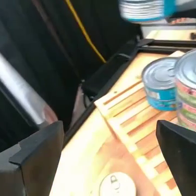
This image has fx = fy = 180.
Q: hey which is further back, the blue tin at <160, 84> or the spot at <40, 169>
A: the blue tin at <160, 84>
Q: hey which is further back, the spot at <23, 31> or the spot at <142, 97>
A: the spot at <23, 31>
Q: hey which is further back, the spot at <87, 187> or the spot at <50, 27>
A: the spot at <50, 27>
Q: hey which is further back, the spot at <98, 11> or the spot at <133, 105>
A: the spot at <98, 11>
Q: Now find how far the spot at <40, 169> is from the blue tin at <160, 84>.
A: 265 mm
Q: Give the 3D distance separating the spot at <98, 11> and the spot at <142, 97>.
A: 1653 mm
